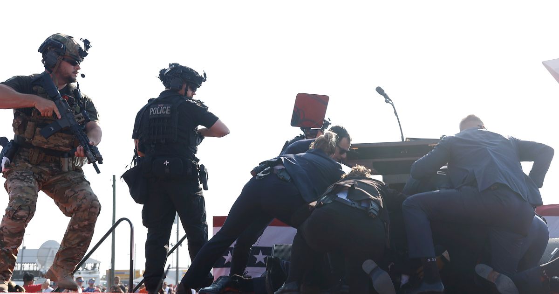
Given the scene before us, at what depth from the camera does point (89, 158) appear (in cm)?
498

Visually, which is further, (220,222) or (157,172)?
(220,222)

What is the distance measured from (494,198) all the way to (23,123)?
12.0 feet

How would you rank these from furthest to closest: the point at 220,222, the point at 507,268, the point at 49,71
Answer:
the point at 220,222 → the point at 49,71 → the point at 507,268

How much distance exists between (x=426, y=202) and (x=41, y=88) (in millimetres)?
3165

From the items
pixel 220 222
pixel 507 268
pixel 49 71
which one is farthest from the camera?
pixel 220 222

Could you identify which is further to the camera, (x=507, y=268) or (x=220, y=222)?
(x=220, y=222)

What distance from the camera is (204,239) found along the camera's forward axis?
5383 millimetres

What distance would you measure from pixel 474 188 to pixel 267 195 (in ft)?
5.02

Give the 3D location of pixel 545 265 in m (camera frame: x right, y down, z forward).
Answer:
(1.78, 0.80, 4.14)

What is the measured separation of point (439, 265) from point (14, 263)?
3.26m

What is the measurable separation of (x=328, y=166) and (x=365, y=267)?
1046mm

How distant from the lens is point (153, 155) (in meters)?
5.37

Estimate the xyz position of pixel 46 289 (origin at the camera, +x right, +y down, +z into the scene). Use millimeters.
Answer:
(-4307, 2626, 11422)

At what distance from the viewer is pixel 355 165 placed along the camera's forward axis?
17.8ft

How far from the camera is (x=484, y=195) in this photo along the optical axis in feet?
14.3

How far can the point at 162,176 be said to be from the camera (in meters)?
5.21

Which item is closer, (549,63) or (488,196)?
(488,196)

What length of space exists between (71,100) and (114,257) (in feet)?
101

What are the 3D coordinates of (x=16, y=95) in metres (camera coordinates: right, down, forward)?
(-2.03, -0.40, 4.75)

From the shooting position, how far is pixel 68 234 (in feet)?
16.5

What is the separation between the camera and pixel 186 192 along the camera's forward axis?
17.3 ft

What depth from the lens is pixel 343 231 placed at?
4215 millimetres
